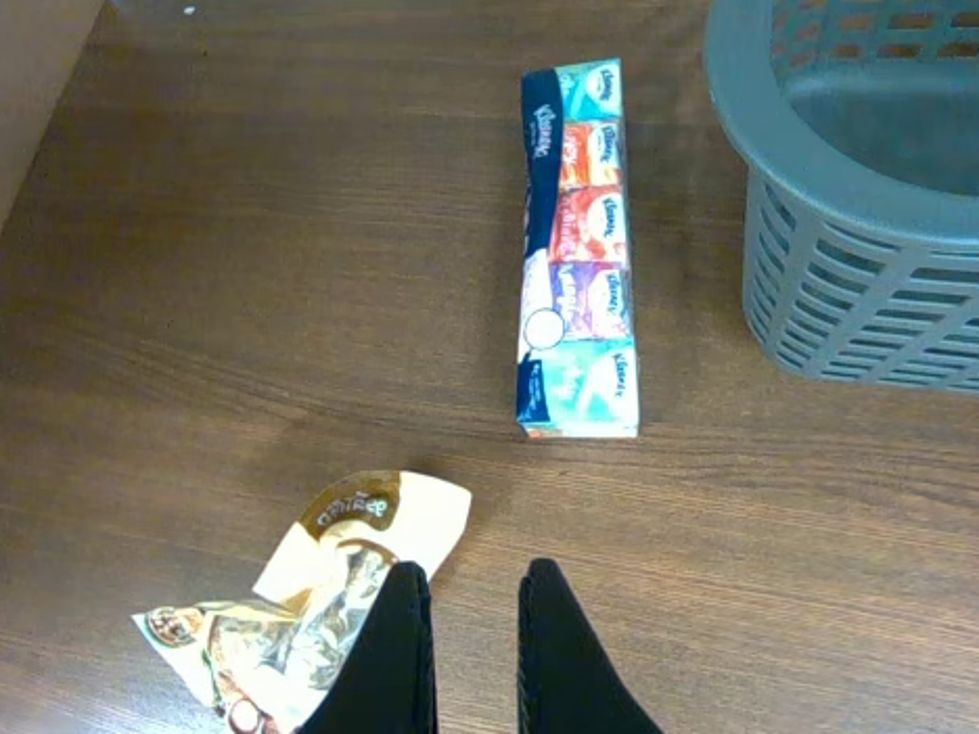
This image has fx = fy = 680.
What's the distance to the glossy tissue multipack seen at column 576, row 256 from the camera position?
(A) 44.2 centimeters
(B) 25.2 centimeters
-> (A)
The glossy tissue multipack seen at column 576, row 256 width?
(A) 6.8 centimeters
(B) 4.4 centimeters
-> (A)
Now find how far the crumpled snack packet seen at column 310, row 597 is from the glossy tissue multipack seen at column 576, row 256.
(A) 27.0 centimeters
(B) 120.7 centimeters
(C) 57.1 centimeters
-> (A)
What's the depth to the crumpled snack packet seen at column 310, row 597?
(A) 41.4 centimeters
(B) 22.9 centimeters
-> (A)
